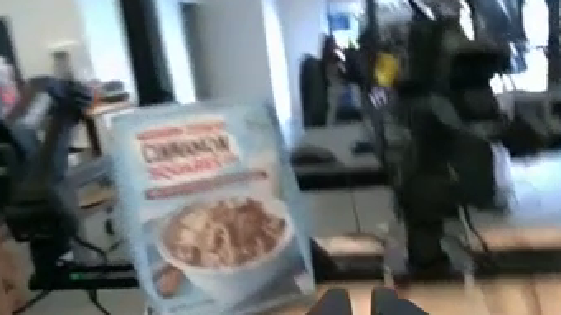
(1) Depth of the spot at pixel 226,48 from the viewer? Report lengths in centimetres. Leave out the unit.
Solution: 541.9
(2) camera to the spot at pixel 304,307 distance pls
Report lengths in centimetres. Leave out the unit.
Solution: 68.1
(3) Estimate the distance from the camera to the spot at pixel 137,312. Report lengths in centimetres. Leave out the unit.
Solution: 73.9
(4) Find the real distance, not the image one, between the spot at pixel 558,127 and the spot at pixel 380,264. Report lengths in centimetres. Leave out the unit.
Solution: 32.9
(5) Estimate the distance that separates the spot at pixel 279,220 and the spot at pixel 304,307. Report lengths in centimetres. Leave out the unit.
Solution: 12.0
